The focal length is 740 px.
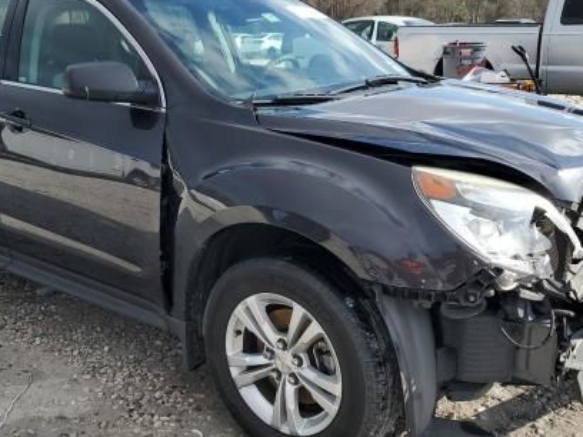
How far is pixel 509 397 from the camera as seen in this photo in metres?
3.35

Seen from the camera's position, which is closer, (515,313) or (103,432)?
(515,313)

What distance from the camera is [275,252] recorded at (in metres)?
2.80

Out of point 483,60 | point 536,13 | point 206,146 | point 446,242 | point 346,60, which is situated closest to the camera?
point 446,242

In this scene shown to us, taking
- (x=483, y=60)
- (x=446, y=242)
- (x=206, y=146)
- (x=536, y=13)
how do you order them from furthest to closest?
(x=536, y=13), (x=483, y=60), (x=206, y=146), (x=446, y=242)

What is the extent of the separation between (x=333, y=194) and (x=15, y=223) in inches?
75.5

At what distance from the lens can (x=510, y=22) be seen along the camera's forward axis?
1256 cm

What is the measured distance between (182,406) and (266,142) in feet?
4.31

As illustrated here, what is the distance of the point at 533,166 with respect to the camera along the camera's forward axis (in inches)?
99.9

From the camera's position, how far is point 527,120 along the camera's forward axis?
2.97 m

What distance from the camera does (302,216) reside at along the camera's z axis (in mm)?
2562

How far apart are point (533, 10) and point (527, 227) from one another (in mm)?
59880

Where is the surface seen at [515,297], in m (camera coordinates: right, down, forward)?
(0.73, 0.26, 2.50)

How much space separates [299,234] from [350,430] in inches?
28.0

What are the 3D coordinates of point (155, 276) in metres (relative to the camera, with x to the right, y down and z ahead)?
(-0.58, 0.25, 3.12)

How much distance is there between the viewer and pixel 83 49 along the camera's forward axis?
11.1ft

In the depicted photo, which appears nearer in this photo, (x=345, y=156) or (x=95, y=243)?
(x=345, y=156)

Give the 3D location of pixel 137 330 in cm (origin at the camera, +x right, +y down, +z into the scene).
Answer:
(-84, 62, 405)

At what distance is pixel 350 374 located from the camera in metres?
2.58

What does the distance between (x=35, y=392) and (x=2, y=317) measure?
96cm

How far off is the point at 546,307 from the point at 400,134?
2.46 feet

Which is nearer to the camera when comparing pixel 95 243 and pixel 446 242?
pixel 446 242

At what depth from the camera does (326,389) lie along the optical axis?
270 centimetres
